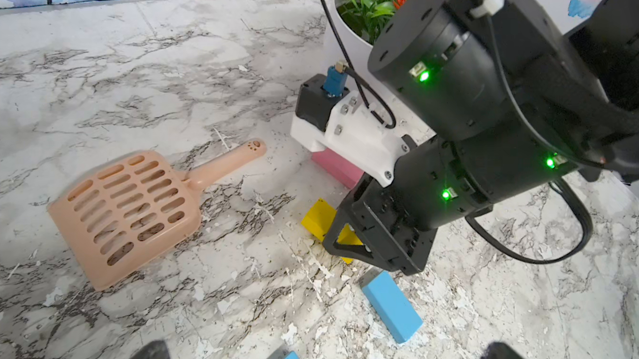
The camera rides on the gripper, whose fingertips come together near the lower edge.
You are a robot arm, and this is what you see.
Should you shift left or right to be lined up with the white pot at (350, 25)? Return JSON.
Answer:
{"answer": "right"}
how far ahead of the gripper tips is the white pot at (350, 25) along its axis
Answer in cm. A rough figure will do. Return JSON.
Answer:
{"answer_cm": 33}
